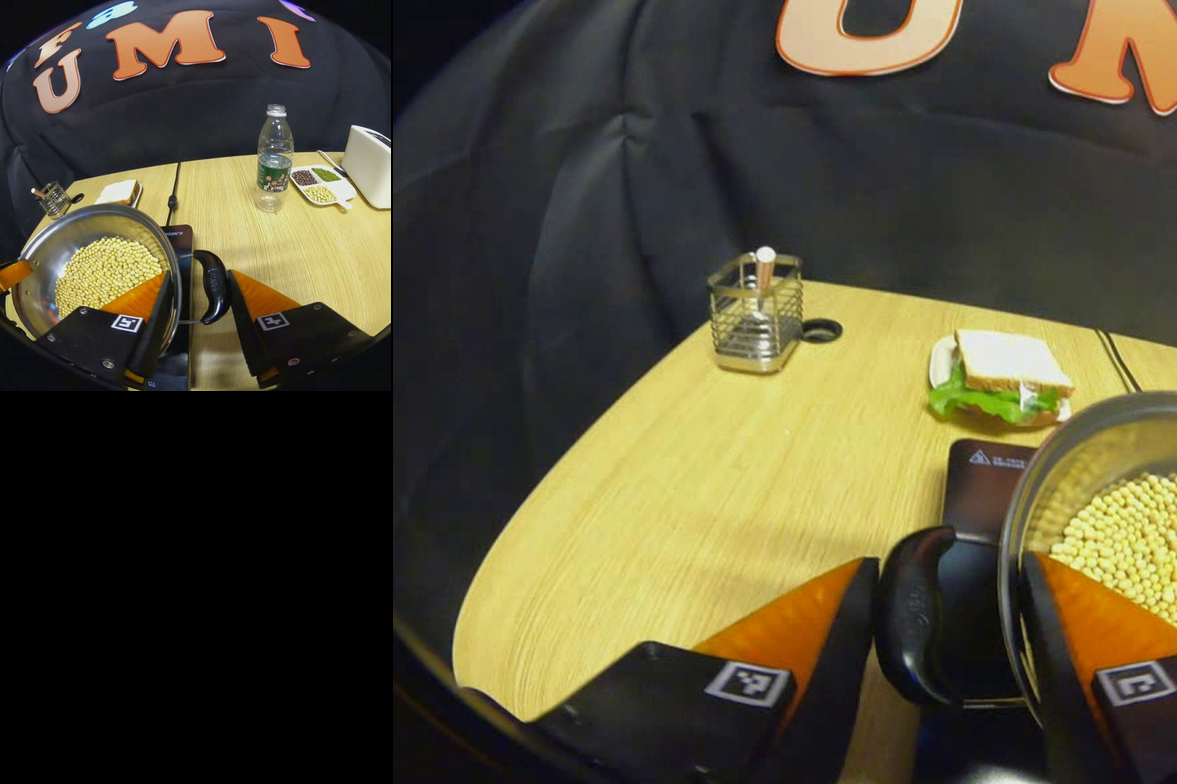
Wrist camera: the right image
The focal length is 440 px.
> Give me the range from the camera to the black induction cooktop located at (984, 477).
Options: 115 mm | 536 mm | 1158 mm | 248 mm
248 mm
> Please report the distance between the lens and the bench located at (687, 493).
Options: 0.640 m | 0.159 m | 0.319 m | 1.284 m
0.319 m
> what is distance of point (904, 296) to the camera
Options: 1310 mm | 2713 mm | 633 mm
633 mm
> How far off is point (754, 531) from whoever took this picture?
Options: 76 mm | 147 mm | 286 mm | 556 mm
286 mm
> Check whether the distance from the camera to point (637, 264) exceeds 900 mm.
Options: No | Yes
No
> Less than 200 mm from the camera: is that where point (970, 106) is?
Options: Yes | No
No
